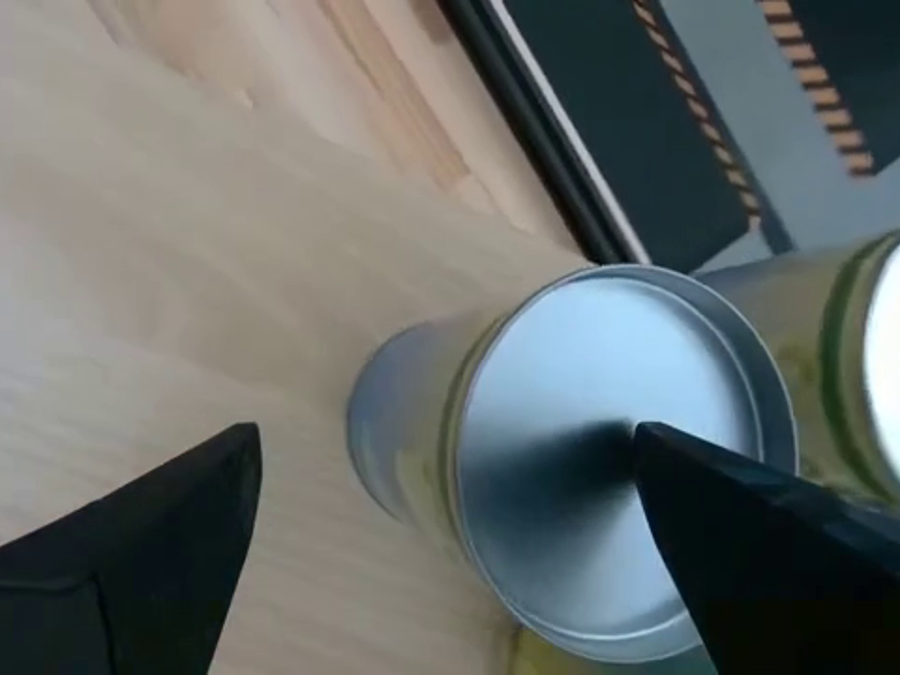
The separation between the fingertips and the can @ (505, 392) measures 0.012 meters.
